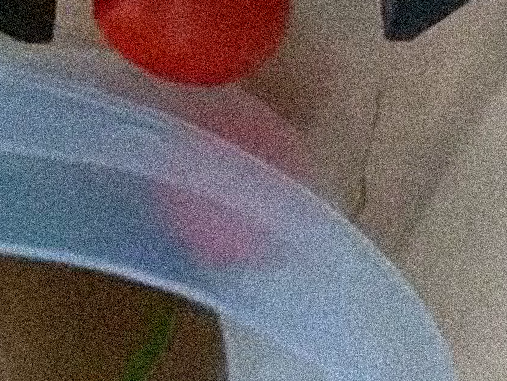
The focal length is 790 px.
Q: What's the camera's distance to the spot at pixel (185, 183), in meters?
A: ~0.097 m.
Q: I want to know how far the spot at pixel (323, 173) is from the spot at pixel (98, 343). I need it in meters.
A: ~0.048 m.
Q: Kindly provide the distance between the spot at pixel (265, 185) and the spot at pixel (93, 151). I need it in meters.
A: ~0.022 m.
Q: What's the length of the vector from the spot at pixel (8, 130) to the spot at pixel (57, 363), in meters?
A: ~0.032 m.
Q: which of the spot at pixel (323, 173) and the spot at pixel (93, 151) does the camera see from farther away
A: The spot at pixel (323, 173).
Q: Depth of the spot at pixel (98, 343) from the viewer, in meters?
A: ~0.107 m.
